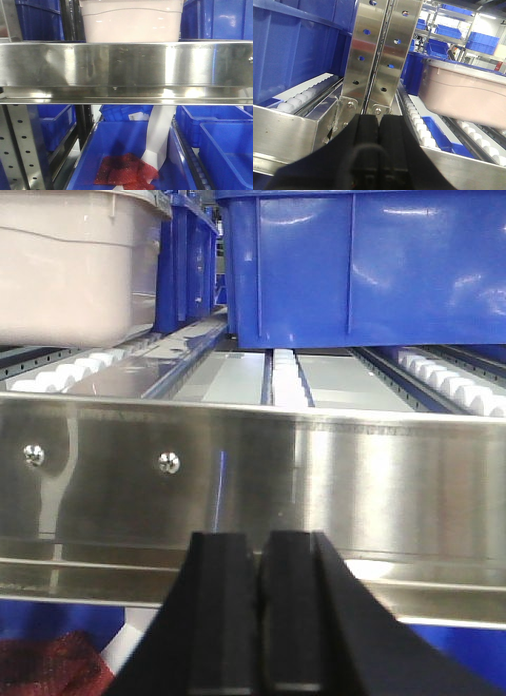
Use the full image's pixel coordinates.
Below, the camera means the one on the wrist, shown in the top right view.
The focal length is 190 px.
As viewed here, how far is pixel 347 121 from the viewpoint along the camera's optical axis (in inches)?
15.66

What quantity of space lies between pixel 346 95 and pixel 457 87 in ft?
1.032

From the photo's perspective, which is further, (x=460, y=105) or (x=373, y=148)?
(x=460, y=105)

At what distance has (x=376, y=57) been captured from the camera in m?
0.370

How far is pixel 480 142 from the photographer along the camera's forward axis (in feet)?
1.519

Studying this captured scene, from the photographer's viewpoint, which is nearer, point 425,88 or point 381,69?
point 381,69

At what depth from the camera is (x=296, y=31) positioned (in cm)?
36.6

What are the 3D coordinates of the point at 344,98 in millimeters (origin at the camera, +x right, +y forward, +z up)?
(-60, 387, -24)

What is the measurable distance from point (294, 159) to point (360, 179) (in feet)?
0.814

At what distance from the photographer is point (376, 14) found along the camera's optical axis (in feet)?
1.109

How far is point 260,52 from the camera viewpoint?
0.916ft

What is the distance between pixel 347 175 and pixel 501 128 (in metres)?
0.638

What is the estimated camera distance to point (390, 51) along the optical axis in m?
0.367

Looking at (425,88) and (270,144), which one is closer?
(270,144)

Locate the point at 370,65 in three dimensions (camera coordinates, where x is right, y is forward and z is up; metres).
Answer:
(-0.009, 0.373, 0.039)

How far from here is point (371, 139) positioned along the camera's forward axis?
0.089 m

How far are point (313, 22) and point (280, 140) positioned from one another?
0.266 m
